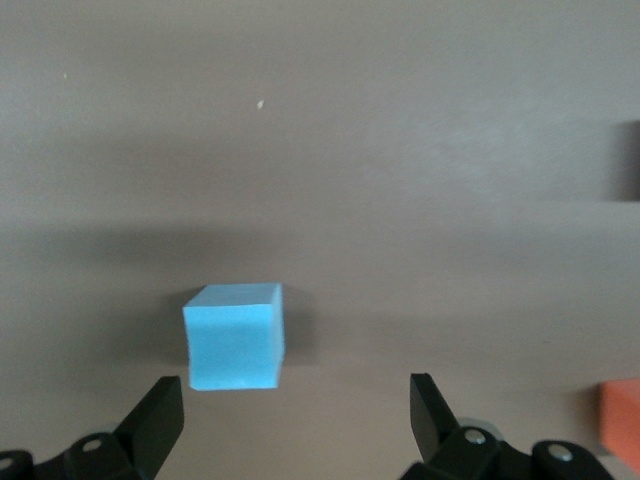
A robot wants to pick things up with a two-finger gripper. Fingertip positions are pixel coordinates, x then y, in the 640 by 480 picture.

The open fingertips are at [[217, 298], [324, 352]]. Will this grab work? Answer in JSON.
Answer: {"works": false, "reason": "finger_hits_object"}

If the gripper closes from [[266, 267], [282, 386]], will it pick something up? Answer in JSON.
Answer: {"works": true}

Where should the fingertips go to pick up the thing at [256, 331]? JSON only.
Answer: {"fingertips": [[175, 330], [303, 334]]}

